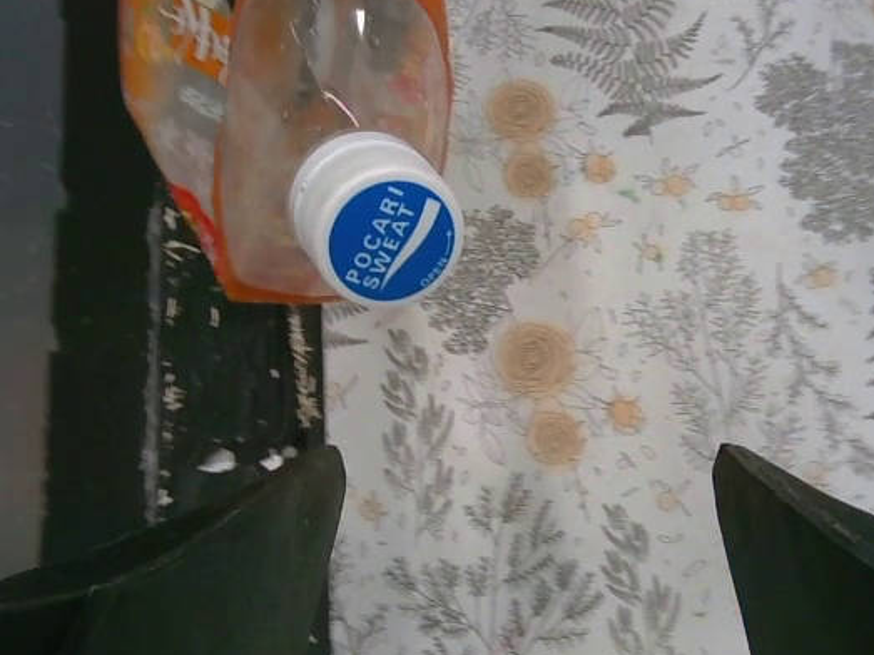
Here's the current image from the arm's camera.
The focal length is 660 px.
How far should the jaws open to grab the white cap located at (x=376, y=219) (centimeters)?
2.8

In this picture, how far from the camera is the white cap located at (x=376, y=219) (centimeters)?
11.9

